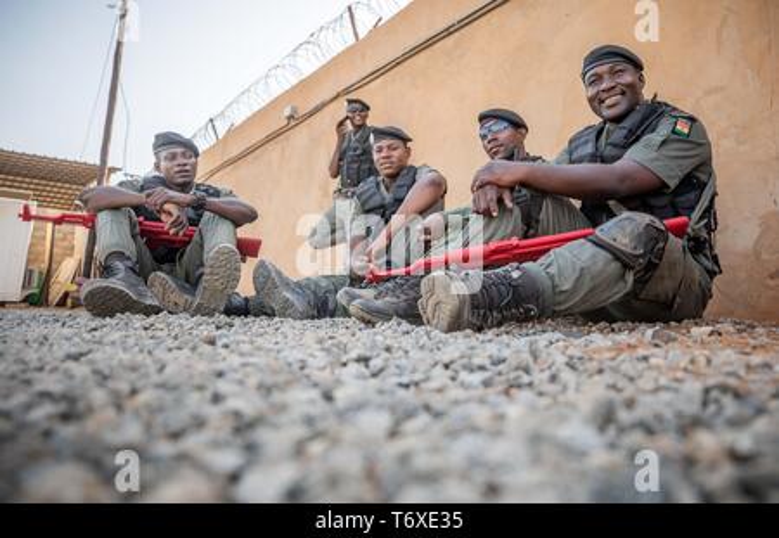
Camera distance of the combat boot @ x=480, y=298?
Maybe 1.20 m.
What does the combat boot @ x=480, y=298 measure lengthwise?
Around 0.29 m long.
